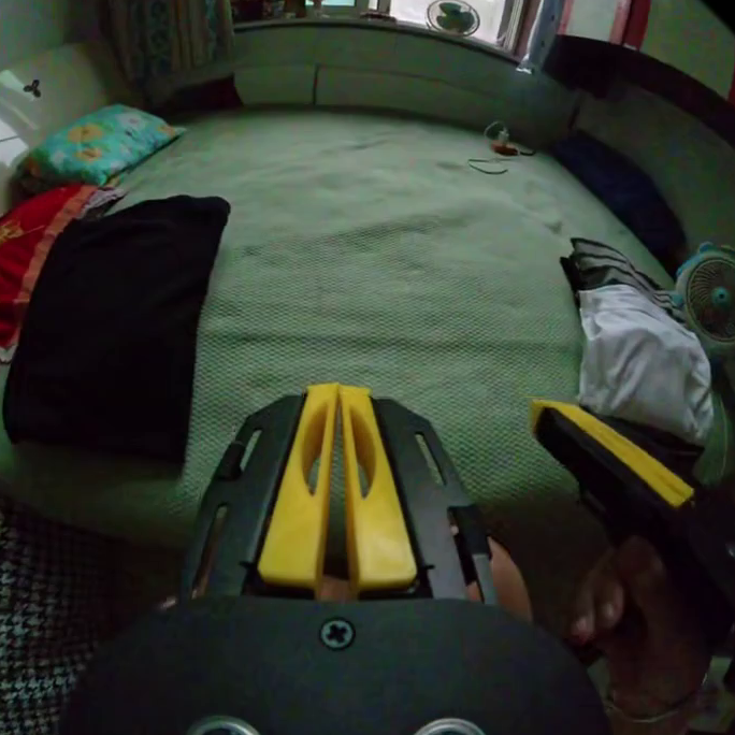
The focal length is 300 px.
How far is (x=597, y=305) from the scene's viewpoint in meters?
0.419

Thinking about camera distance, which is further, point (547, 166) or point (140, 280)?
point (547, 166)

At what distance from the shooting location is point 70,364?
25.4 cm

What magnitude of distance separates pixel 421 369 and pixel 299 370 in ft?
0.507

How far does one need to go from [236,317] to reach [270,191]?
0.372 m

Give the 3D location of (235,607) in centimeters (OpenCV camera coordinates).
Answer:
(-2.5, 4.5, 4.2)

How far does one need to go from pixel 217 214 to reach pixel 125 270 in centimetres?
17.2

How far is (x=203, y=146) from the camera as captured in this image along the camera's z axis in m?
0.784

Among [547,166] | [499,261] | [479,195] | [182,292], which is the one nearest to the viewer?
[182,292]

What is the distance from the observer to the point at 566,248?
2.053 ft

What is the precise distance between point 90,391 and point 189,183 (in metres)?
0.638

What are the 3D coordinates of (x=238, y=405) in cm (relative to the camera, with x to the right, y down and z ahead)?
(-15.4, 4.3, 33.8)

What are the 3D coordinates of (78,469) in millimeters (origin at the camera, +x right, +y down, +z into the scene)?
(-366, 117, 257)

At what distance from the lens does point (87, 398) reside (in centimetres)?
25.5

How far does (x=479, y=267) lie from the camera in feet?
1.679

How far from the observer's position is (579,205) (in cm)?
86.2

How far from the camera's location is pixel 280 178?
0.626 meters

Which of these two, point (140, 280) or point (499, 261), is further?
point (499, 261)

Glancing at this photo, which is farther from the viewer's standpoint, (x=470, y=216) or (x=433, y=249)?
(x=470, y=216)

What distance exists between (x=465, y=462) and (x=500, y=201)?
0.711 m

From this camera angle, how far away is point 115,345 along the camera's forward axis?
11.12 inches

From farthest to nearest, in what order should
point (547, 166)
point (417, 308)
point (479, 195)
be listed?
point (547, 166)
point (479, 195)
point (417, 308)

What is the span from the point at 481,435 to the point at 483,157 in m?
1.088
